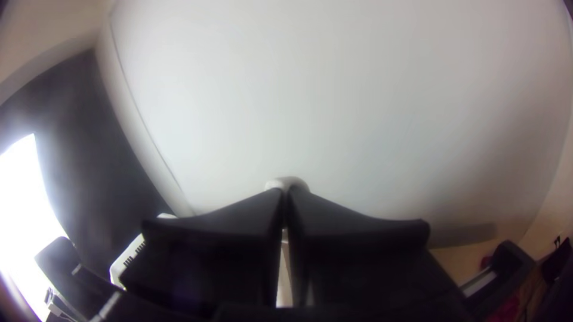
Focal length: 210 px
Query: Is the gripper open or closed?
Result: The gripper looks closed or nearly closed, with its two dark fingers close together.
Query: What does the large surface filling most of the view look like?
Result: It is a plain, smooth, pale white or grey surface.
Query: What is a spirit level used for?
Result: A spirit level is used to check whether a surface is level or upright.
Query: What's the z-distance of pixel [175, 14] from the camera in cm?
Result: 51.7
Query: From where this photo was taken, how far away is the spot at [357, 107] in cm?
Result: 43.2
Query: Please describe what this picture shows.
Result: A wide-angle view shows dark gripper fingers in front of a large pale surface, with a dark area and a bright patch at the left and some dim clutter at the lower right.
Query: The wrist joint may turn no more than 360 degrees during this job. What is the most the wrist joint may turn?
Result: The wrist joint may turn up to 360 degrees.
